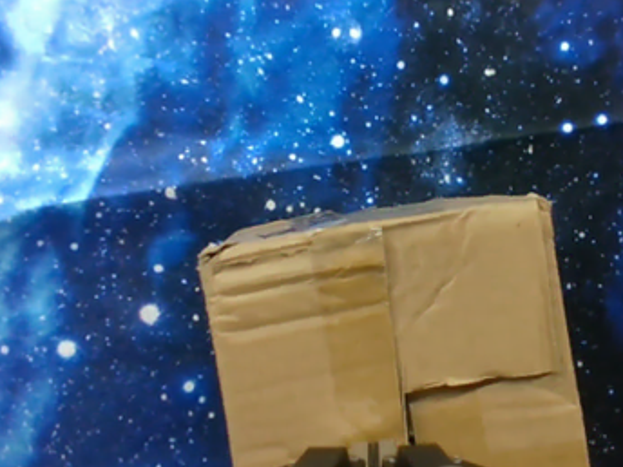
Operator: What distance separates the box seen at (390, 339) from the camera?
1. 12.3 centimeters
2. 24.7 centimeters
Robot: 2
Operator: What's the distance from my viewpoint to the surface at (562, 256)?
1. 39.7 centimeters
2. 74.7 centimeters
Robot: 1
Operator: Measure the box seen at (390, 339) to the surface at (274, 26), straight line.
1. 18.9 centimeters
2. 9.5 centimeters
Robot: 1
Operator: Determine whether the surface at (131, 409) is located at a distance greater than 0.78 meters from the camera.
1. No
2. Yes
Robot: 1
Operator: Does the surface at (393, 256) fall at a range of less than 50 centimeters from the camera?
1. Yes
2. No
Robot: 1
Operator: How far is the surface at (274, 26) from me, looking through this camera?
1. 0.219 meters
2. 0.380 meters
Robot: 2
